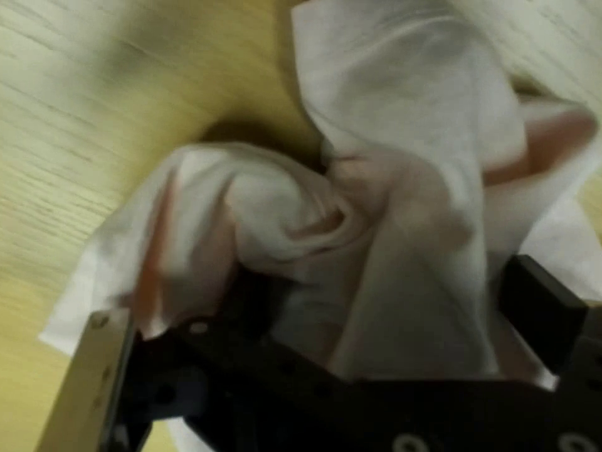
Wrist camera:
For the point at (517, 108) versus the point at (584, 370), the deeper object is the point at (517, 108).
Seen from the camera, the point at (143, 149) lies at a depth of 6.1 inches.
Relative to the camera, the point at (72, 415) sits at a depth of 3.2 inches.
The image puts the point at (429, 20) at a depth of 5.0 inches.
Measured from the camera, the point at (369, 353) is 5.1 inches away.
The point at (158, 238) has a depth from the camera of 5.5 inches.
